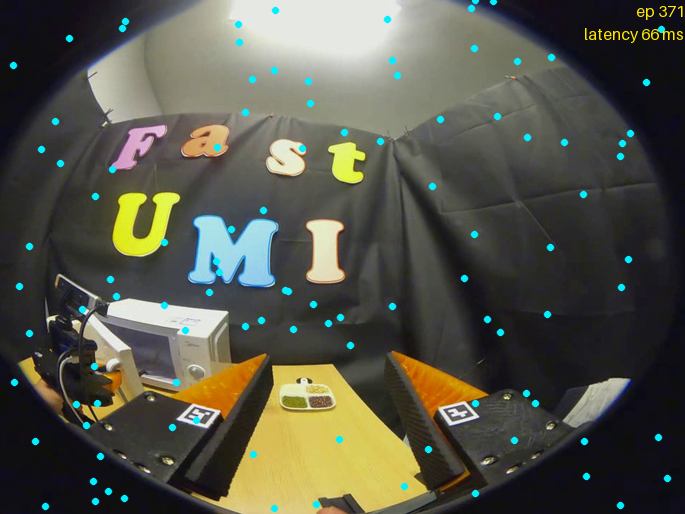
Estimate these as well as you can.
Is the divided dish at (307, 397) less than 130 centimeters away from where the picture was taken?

Yes.

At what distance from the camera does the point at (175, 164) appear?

73.9 centimeters.

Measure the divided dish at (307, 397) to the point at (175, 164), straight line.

114.3 centimeters.

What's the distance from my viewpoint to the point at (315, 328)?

88.3 centimeters.

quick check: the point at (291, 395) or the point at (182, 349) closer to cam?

The point at (182, 349).

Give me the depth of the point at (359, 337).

92.3 centimeters.

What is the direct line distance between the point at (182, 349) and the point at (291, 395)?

32.0 centimeters.

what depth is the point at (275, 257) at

88.0 centimeters.

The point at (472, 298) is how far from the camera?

69.0 centimeters.

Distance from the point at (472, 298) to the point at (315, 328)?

61.8 centimeters.

